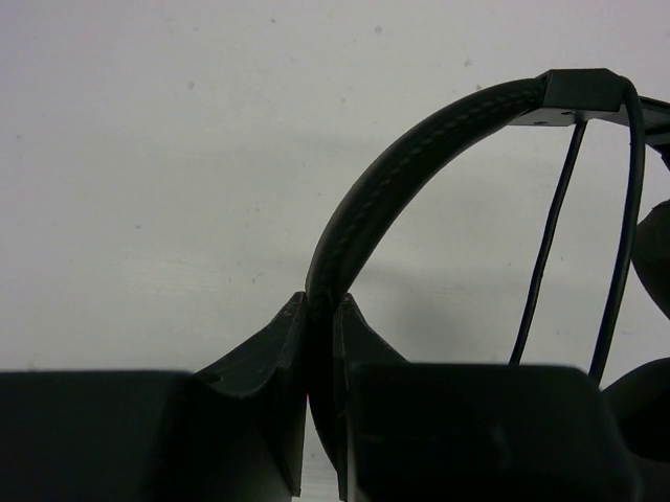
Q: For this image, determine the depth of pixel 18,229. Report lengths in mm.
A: 318 millimeters.
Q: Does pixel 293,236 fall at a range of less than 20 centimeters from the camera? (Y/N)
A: N.
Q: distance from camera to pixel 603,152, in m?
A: 0.380 meters.
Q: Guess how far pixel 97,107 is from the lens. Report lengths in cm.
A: 34.4 centimeters.
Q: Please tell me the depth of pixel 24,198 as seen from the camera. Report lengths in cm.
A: 32.3 centimeters.
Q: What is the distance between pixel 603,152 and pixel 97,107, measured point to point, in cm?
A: 45.6 centimeters.
